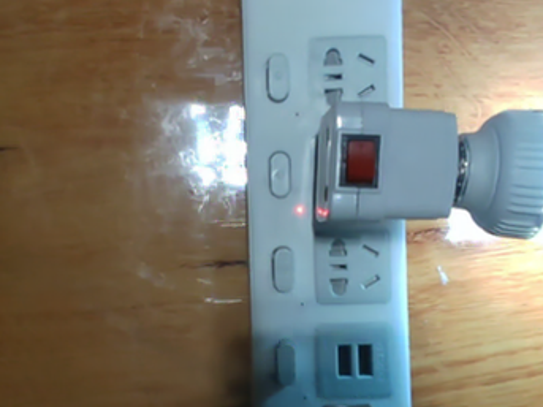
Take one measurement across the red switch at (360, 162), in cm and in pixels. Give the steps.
Real size: about 1.6 cm
Edges: (360, 140), (360, 184)
Apparent size = 184 - 140 = 44 px
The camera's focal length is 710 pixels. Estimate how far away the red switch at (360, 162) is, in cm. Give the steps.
Distance from the camera = focal length * real size / apparent size = 710 * 1.6 / 44 = 25.8 cm
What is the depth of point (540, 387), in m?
0.35
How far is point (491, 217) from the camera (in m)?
0.27
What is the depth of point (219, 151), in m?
0.35
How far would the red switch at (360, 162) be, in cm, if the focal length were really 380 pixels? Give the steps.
Distance from the camera = focal length * real size / apparent size = 380 * 1.6 / 44 = 13.8 cm
